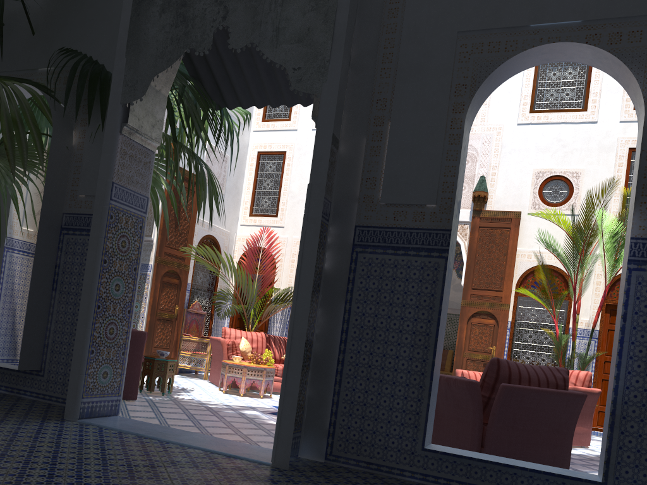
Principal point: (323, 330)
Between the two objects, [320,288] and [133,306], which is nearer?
[320,288]

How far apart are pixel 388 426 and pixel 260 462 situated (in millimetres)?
584

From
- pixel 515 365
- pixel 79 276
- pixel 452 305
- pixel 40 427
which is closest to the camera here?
pixel 40 427

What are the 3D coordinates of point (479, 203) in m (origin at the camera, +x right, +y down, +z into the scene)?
(1.93, -1.56, 6.84)

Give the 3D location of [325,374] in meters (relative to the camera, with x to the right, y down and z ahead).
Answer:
(0.01, 0.21, 2.59)

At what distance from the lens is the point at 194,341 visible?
700cm

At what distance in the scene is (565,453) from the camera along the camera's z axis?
3048 mm

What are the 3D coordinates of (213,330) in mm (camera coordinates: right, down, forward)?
(-1572, 10, 7892)

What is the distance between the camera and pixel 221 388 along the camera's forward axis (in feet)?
19.7

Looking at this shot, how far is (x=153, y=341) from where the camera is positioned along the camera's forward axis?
260 inches

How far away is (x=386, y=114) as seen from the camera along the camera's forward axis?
256cm

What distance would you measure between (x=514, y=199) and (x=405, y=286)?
4.95 meters

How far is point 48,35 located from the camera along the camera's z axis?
11.1 feet

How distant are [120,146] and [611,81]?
6.07 meters

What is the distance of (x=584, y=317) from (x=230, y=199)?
4925 mm

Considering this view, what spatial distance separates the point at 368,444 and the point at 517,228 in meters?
5.03

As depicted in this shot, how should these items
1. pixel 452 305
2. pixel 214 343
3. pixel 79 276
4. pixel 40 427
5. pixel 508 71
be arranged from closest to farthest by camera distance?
pixel 508 71 → pixel 40 427 → pixel 79 276 → pixel 214 343 → pixel 452 305

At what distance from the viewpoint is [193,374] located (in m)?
7.46

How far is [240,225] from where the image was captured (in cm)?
819

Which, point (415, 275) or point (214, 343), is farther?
point (214, 343)

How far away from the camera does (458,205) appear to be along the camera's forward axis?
2.35 metres

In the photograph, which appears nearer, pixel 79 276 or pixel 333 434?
pixel 333 434

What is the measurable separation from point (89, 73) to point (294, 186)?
15.7 ft
